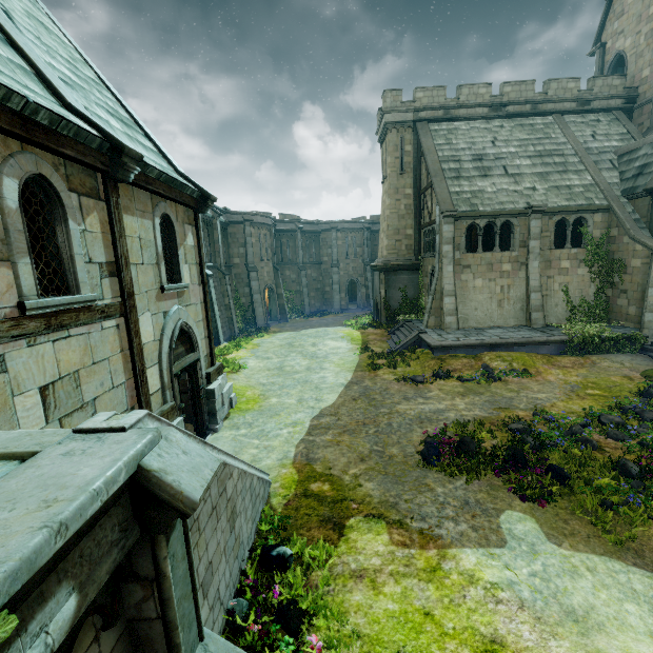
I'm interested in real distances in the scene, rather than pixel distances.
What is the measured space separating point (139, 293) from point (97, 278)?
1344 millimetres

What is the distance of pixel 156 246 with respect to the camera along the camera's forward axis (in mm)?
8539

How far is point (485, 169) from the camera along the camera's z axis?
20932mm

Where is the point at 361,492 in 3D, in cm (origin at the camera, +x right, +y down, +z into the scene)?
(82, 384, 779)

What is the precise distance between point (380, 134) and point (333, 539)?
27.3m

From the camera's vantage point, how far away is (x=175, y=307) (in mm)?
9355

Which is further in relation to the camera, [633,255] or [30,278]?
[633,255]

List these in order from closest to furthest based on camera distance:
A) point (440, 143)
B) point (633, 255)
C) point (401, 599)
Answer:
point (401, 599)
point (633, 255)
point (440, 143)

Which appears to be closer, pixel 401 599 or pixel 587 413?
pixel 401 599

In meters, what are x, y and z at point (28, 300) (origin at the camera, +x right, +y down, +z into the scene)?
(-4.29, -0.37, 4.91)

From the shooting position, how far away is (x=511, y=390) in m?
13.3

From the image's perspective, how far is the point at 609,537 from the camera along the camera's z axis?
620 centimetres

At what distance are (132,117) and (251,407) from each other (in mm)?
10241

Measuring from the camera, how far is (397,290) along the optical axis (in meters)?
25.3

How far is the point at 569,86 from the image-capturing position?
75.2ft

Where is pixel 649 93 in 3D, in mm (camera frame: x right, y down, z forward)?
(21287, -15389, 22056)

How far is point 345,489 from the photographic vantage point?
793 cm

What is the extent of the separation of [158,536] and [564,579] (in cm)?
635

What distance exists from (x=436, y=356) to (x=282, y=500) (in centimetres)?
1153

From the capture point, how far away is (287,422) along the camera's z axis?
11520mm

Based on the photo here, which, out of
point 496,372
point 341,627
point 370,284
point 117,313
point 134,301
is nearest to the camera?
point 341,627

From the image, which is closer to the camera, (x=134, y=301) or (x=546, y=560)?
(x=546, y=560)

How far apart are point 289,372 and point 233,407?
5.08 metres
